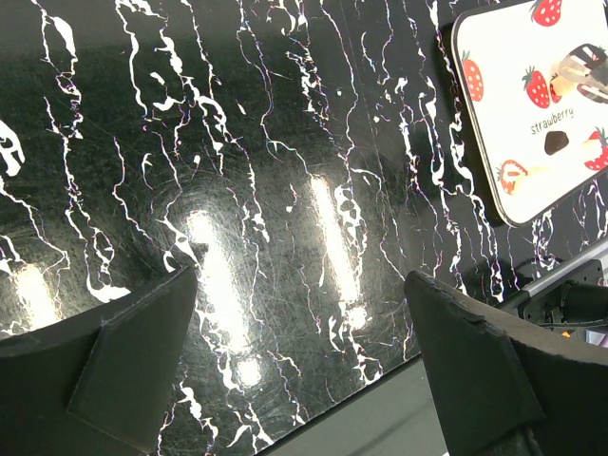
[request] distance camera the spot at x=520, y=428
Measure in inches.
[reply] 3
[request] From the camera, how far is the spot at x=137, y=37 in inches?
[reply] 11
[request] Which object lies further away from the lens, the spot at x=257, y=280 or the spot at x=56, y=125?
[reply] spot at x=257, y=280
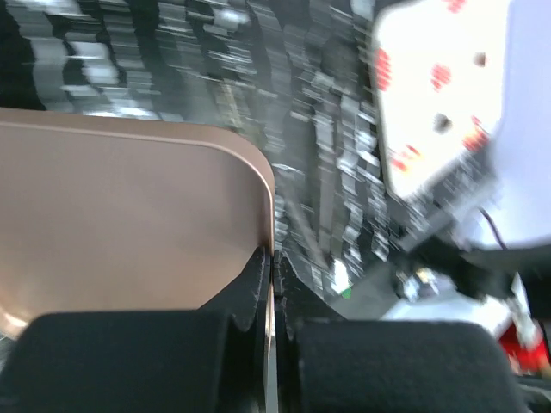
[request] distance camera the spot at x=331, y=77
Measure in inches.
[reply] 15
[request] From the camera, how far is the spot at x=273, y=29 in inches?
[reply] 13
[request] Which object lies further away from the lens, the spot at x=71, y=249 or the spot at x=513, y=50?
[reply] spot at x=513, y=50
